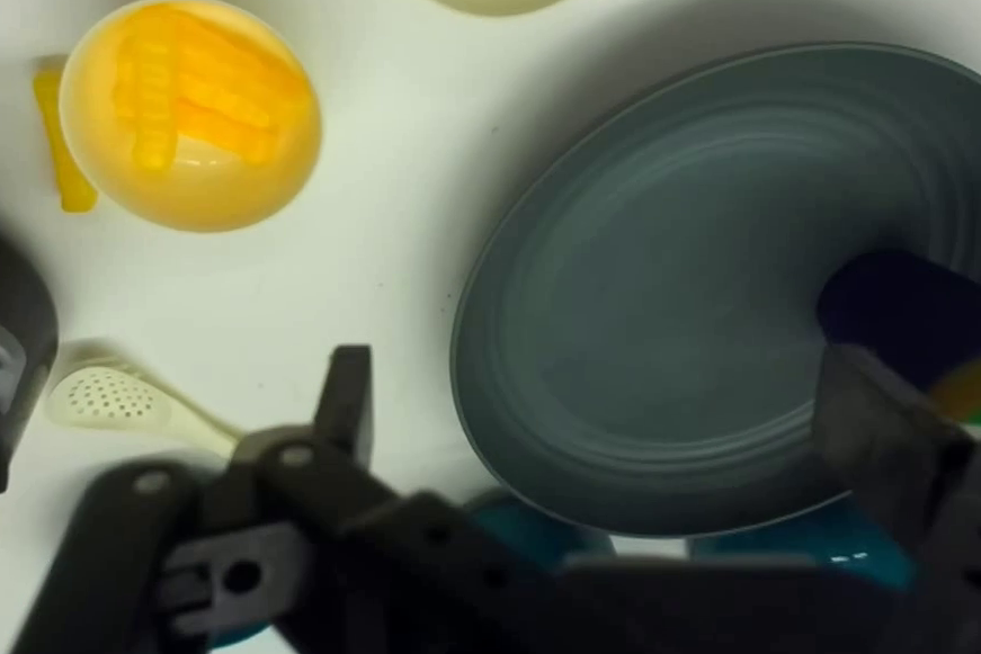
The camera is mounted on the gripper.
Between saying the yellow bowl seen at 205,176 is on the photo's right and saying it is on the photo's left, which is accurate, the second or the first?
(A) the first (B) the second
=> (B) the second
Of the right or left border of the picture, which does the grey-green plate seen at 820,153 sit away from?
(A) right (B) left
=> (B) left
